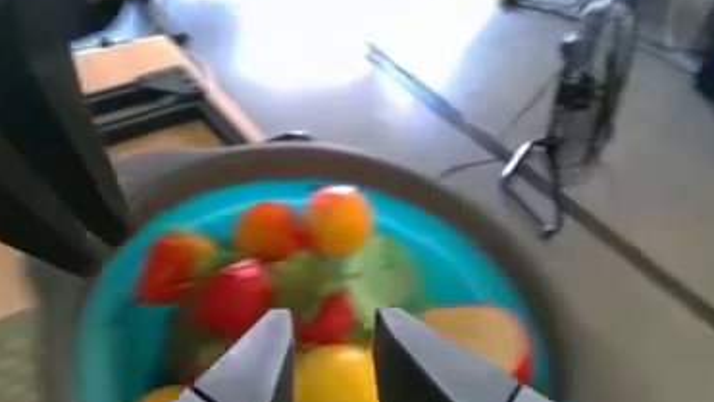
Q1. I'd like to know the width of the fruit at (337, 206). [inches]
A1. 1.1 inches

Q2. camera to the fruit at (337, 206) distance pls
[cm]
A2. 26.4 centimetres

